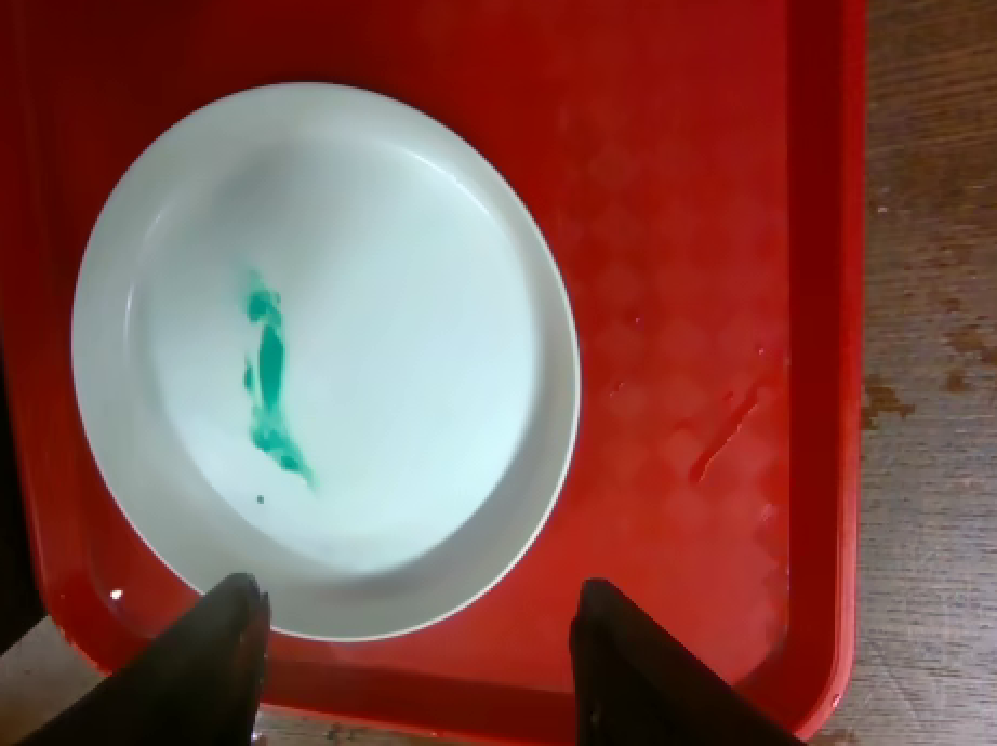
the tray at x=632, y=83 depth from viewpoint - 21.0 centimetres
wrist cam up-down from the gripper axis to the tray at x=632, y=83 - up: 5.8 centimetres
the tray at x=632, y=83 side-to-side offset relative to the gripper - right: 6.5 centimetres
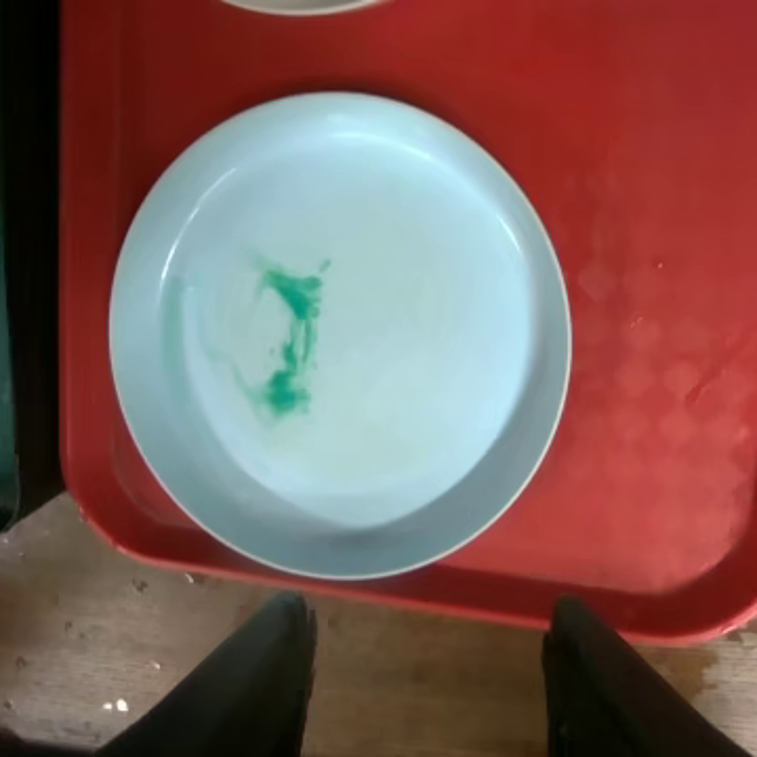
the tray at x=665, y=112 depth from viewpoint - 25.1 centimetres
wrist cam up-down from the gripper axis to the tray at x=665, y=112 - up: 5.6 centimetres
the tray at x=665, y=112 side-to-side offset relative to the gripper - right: 8.8 centimetres
